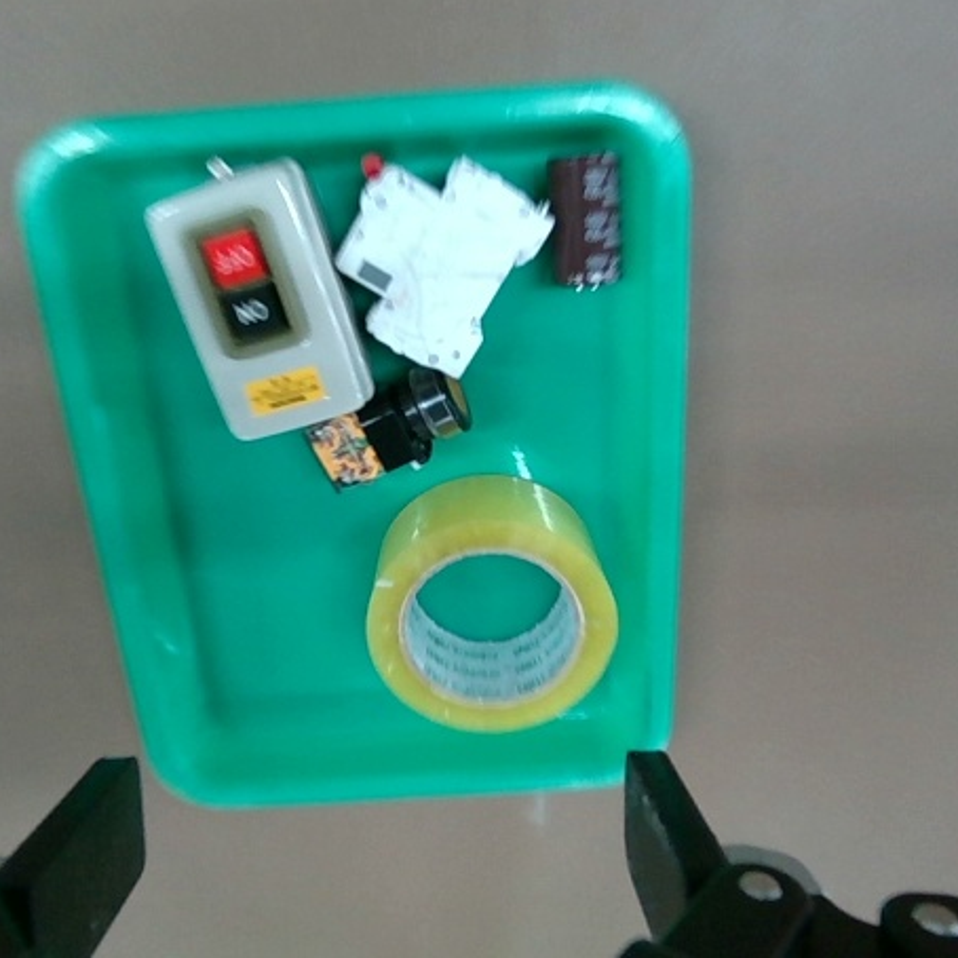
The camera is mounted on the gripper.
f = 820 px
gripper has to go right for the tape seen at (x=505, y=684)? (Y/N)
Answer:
Y
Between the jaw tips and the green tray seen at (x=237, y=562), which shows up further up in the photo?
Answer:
the green tray seen at (x=237, y=562)
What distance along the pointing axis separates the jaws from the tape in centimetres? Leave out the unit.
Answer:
22.0
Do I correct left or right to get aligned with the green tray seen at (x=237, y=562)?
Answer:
left
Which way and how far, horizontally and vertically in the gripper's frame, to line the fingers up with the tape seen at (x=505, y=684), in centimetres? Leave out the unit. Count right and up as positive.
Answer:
(4.1, -6.4)
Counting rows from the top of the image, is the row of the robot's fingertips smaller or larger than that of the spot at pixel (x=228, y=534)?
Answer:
larger
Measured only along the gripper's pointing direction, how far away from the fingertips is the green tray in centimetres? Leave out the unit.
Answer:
24.0
